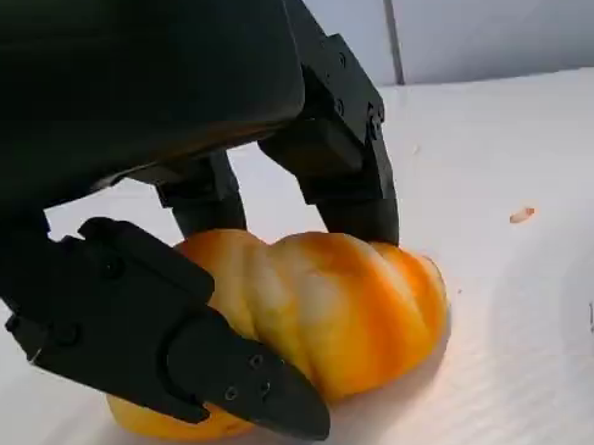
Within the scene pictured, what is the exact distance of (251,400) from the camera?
0.10 metres

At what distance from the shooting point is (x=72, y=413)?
15.8 cm

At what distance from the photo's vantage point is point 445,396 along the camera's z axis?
0.13 metres

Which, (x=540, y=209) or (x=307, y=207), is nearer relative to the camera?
(x=540, y=209)

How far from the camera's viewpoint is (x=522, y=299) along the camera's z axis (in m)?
0.16

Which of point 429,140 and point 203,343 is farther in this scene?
point 429,140

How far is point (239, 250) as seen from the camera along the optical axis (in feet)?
0.41

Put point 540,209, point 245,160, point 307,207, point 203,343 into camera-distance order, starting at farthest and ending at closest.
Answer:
point 245,160
point 307,207
point 540,209
point 203,343

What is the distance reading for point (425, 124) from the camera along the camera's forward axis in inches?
13.12

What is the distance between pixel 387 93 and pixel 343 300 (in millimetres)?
343

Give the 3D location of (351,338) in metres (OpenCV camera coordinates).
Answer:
(0.014, 0.029, 0.118)

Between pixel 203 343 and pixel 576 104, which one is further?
pixel 576 104

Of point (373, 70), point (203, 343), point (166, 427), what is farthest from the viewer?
point (373, 70)

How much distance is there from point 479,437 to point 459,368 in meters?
0.02

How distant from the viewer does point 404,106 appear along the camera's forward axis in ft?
1.26

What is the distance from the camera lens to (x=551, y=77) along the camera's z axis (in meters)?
0.36

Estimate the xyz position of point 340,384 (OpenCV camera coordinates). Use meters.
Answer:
(0.011, 0.041, 0.121)

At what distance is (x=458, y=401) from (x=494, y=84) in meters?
0.32

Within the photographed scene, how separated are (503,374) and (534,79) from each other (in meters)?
0.30

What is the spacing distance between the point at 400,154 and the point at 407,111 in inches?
3.43

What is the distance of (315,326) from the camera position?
0.12 metres

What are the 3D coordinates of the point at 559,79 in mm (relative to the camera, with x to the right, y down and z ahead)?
(193, -106, 350)

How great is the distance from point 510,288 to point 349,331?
0.07 meters
